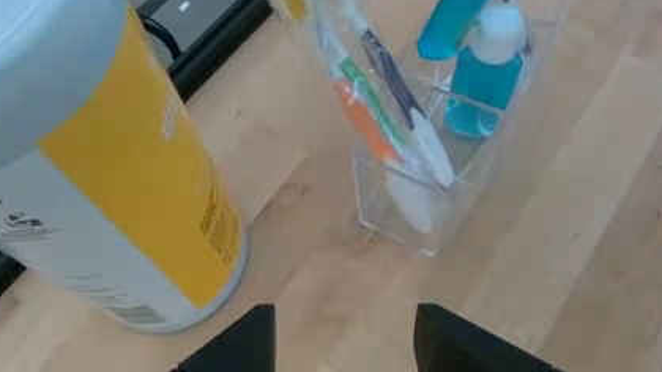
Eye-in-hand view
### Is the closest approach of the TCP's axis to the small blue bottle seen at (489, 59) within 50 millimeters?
No.

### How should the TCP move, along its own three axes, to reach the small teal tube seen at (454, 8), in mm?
Right 65 millimeters, up 73 millimeters and forward 166 millimeters.

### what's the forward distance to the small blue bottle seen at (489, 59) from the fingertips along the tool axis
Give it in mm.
Around 191 millimeters.

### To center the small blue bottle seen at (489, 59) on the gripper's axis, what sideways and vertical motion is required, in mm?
Right 93 millimeters and up 50 millimeters.

